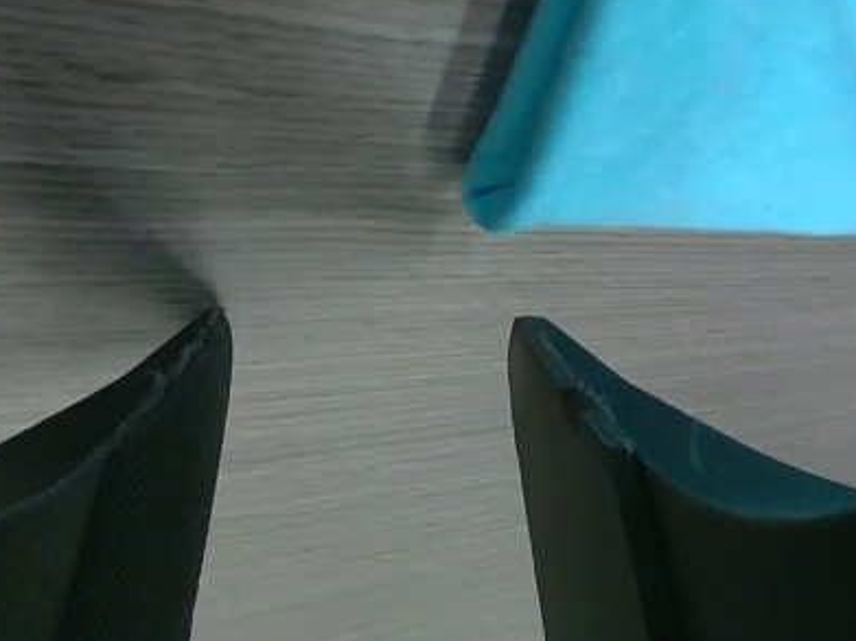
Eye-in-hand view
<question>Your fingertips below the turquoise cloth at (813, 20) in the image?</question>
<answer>Yes.</answer>
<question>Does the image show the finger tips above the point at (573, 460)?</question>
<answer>Yes.</answer>
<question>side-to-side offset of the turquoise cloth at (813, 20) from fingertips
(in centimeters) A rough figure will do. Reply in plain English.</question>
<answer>8 centimeters to the right, more or less.</answer>
